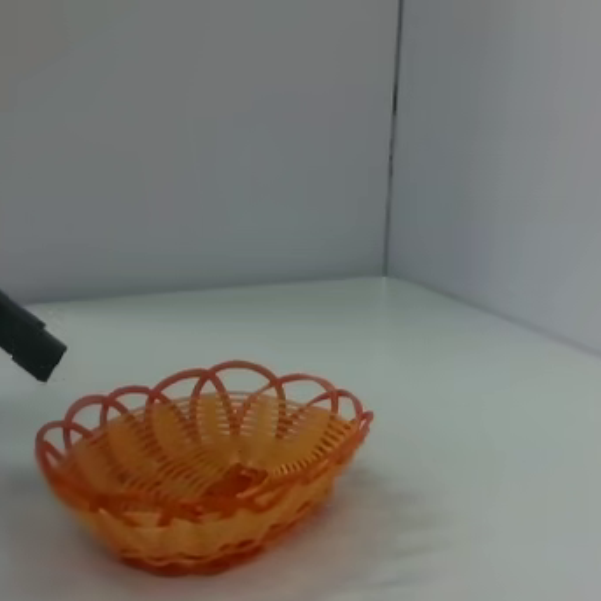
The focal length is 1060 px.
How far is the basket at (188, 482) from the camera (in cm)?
44.9
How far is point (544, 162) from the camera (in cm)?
76.6
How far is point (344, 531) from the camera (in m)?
0.46
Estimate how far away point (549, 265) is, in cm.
77.3
